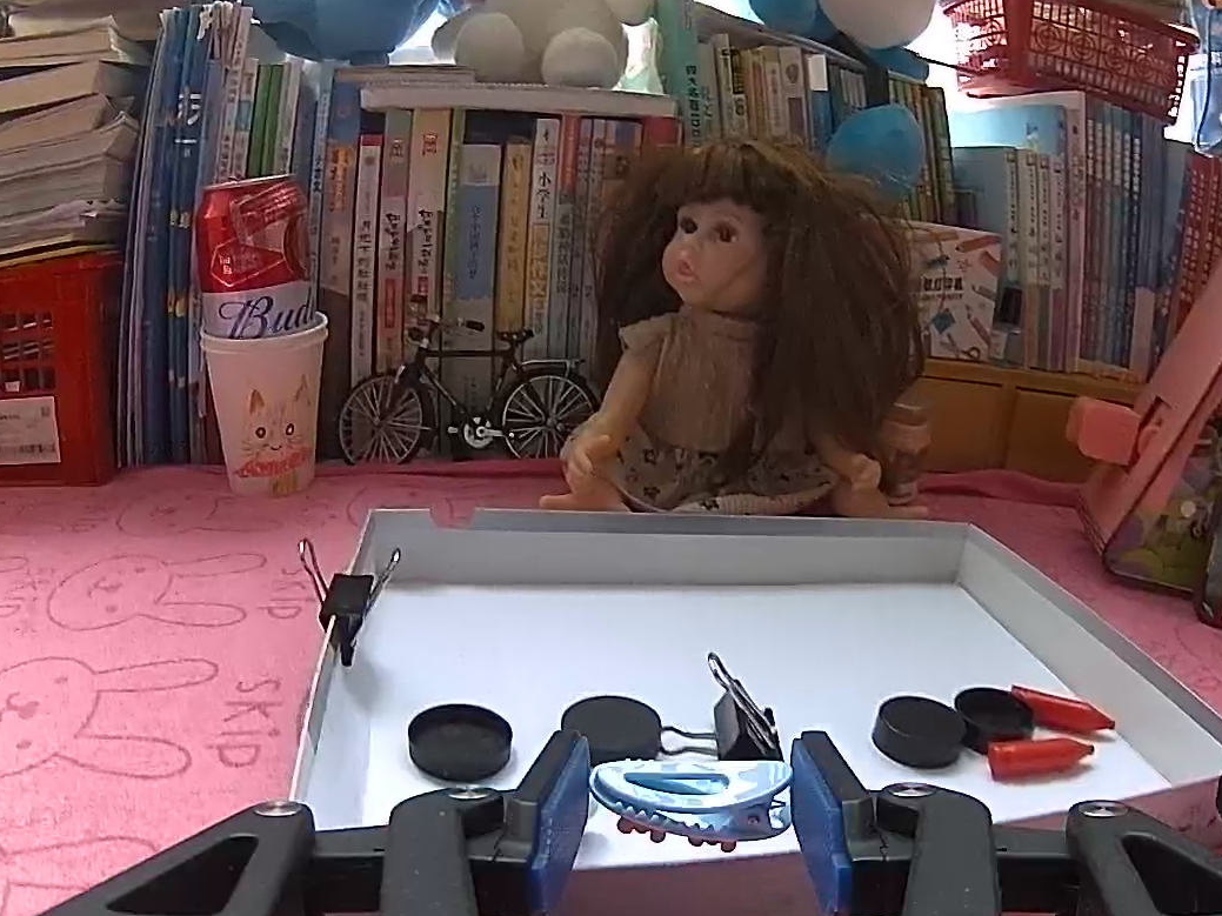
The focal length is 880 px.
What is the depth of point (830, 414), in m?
0.488
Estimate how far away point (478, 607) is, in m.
0.370
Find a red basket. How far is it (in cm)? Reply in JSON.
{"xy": [1024, 35], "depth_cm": 58.5}
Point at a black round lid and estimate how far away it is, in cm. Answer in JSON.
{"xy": [455, 742], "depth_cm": 26.7}
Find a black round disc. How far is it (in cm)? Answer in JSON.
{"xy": [619, 726], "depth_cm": 28.6}
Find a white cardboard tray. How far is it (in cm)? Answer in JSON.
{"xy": [521, 614], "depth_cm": 36.9}
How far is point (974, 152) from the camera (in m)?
0.615
